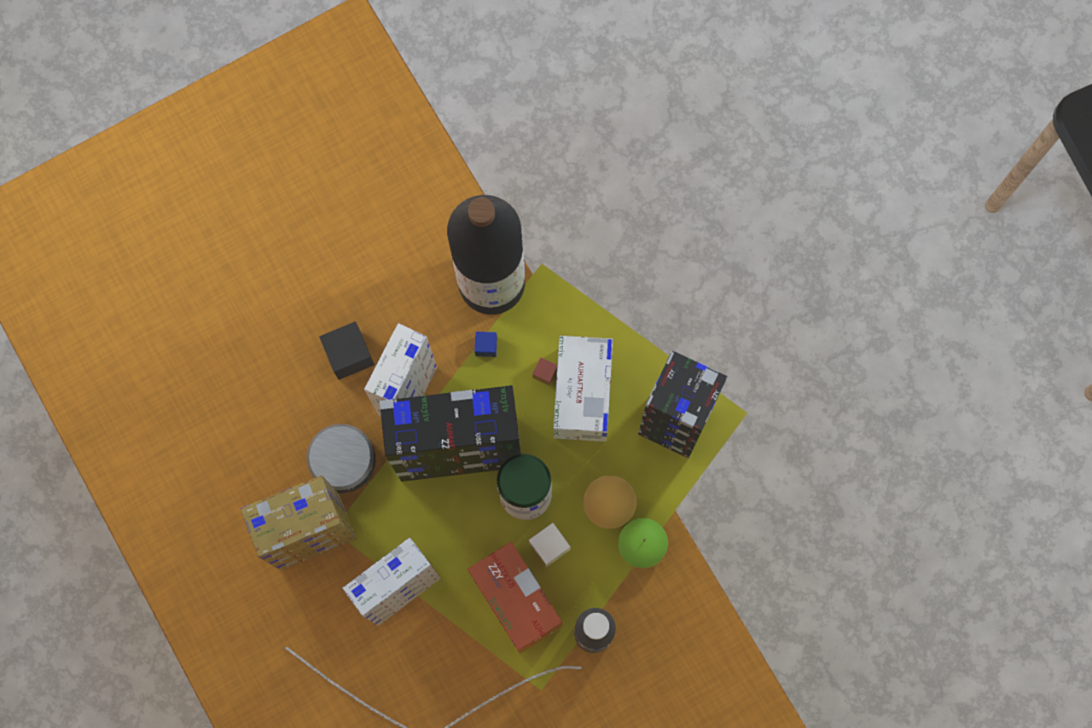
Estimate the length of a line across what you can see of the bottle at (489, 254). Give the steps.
True size ≈ 8.3 cm
Edge pixels: (452, 257), (522, 252)
Size in pixels = √((522 − 452)² + (257 − 252)²) = 70 px
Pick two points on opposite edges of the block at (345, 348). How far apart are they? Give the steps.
True size ≈ 5.9 cm
Edge pixels: (337, 329), (355, 371)
Size in pixels = √((355 − 337)² + (371 − 329)²) = 46 px
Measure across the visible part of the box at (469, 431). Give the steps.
True size ≈ 15.6 cm
Edge pixels: (384, 442), (517, 426)
Size in pixels = √((517 − 384)² + (442 − 426)²) = 134 px
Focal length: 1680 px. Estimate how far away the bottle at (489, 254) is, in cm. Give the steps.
Depth = focal length × true size / size in pixels = 1680 × 8.3 / 70 = 199.2 cm
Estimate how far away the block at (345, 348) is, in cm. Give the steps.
Depth = focal length × true size / size in pixels = 1680 × 5.9 / 46 = 215.5 cm
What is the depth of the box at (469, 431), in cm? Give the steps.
Depth = focal length × true size / size in pixels = 1680 × 15.6 / 134 = 195.6 cm
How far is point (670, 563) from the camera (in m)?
2.120
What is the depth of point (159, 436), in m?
2.160
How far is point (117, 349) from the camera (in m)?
2.186
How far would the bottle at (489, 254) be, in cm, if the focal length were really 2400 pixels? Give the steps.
Depth = focal length × true size / size in pixels = 2400 × 8.3 / 70 = 284.6 cm
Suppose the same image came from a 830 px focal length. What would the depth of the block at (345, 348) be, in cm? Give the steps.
Depth = focal length × true size / size in pixels = 830 × 5.9 / 46 = 106.5 cm
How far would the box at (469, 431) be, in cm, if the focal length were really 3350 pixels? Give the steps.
Depth = focal length × true size / size in pixels = 3350 × 15.6 / 134 = 390.0 cm
